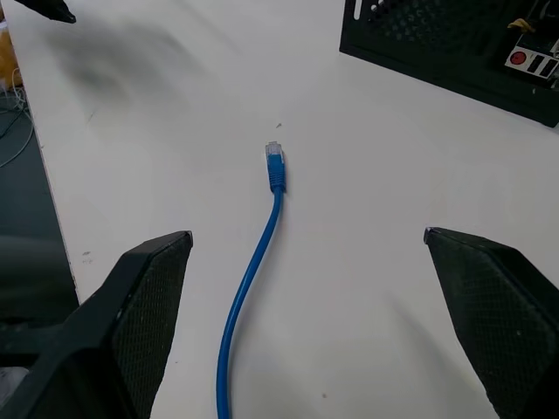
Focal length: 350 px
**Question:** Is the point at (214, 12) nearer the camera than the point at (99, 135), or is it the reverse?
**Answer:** the point at (99, 135)

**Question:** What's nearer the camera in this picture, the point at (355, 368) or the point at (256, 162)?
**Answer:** the point at (355, 368)

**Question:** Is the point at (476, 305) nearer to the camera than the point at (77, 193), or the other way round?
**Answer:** the point at (476, 305)

